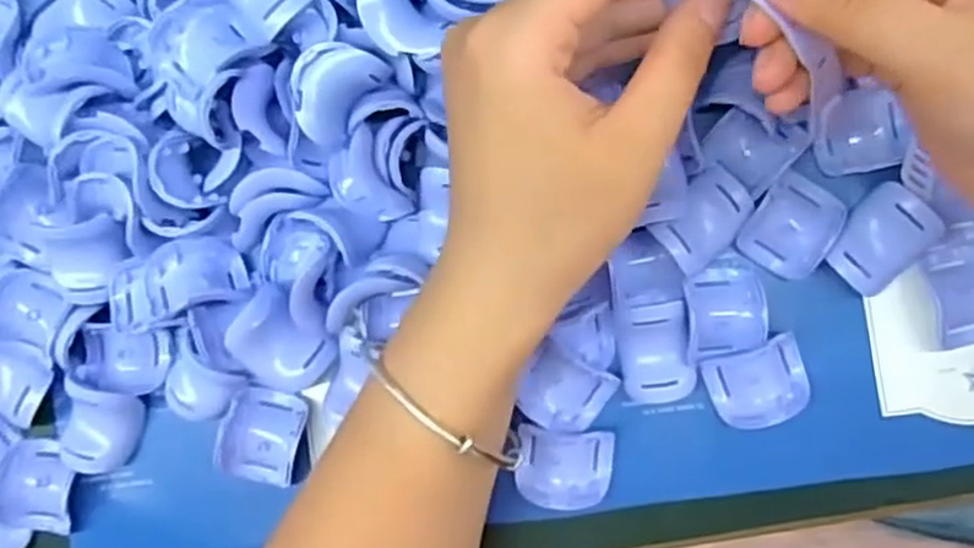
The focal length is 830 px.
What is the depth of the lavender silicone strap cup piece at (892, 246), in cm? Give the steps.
Opposite edges: (841, 278), (924, 201)
Real size ≈ 4.2 cm
Size in the image = √((924 - 841)² + (278 - 201)²) = 113 px
Depth = focal length · real size / size in the image = 830 · 4.2 / 113 = 30.8 cm
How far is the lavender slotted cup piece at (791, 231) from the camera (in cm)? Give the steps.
Opposite edges: (821, 187), (764, 269)
Real size ≈ 3.8 cm
Size in the image = √((821 - 764)² + (269 - 187)²) = 100 px
Depth = focal length · real size / size in the image = 830 · 3.8 / 100 = 31.5 cm
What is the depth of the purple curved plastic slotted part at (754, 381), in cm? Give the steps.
Opposite edges: (710, 401), (805, 368)
Real size ≈ 3.9 cm
Size in the image = √((805 - 710)² + (401 - 368)²) = 101 px
Depth = focal length · real size / size in the image = 830 · 3.9 / 101 = 32.0 cm
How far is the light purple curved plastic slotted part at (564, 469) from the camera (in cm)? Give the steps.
Opposite edges: (514, 469), (613, 469)
Real size ≈ 3.9 cm
Size in the image = 613 - 514 = 99 px
Depth = focal length · real size / size in the image = 830 · 3.9 / 99 = 32.7 cm
